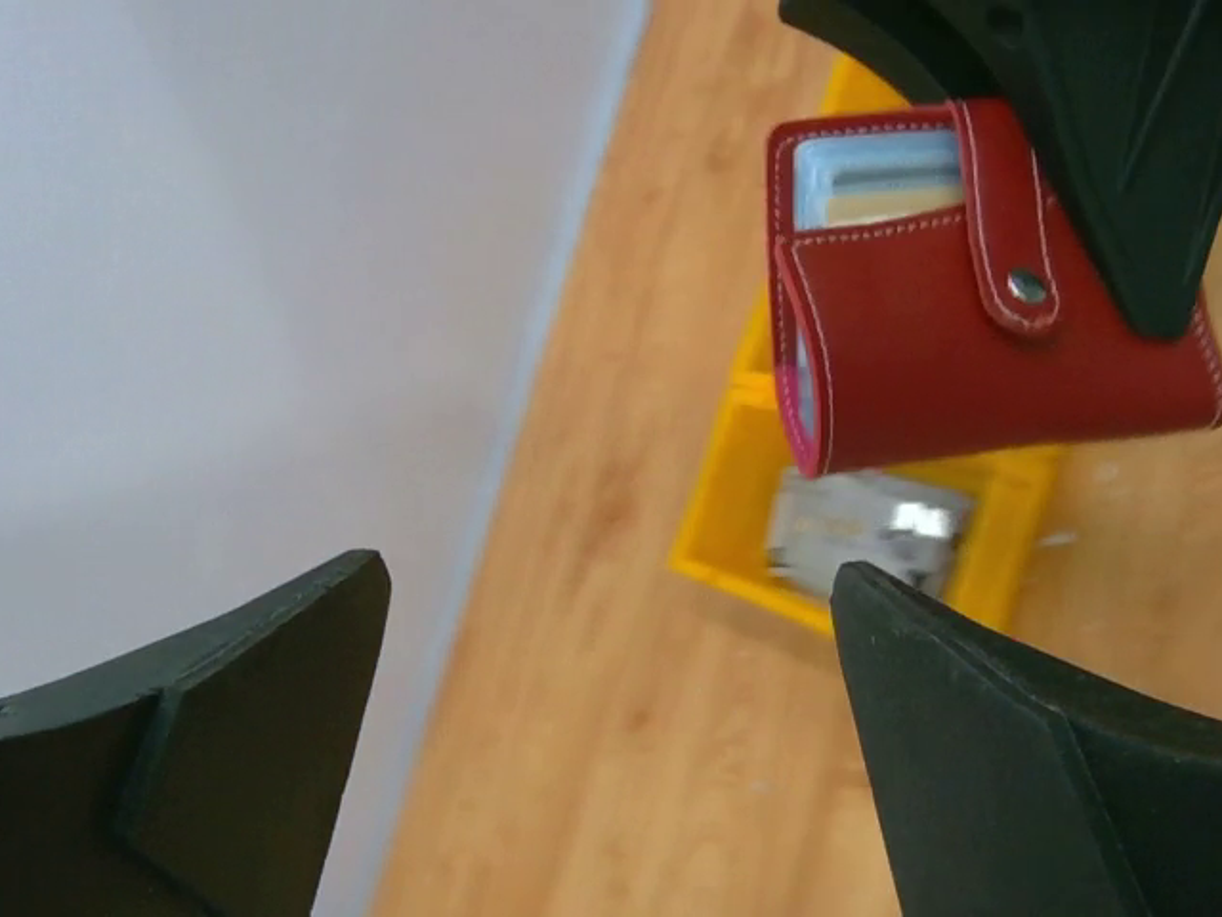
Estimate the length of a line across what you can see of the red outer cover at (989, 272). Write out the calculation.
True size ~ 7.7 cm
Edge pixels: (969, 102), (1011, 445)
Apparent size = sqrt((1011 - 969)**2 + (445 - 102)**2) = 346 px
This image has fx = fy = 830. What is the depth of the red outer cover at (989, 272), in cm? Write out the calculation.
Distance = focal length * true size / apparent size = 830 * 7.7 / 346 = 18.5 cm
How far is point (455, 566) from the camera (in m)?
0.768
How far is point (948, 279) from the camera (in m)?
0.179
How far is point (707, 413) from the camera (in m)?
0.619
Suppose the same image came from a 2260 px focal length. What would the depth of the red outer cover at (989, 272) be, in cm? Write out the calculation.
Distance = focal length * true size / apparent size = 2260 * 7.7 / 346 = 50.3 cm
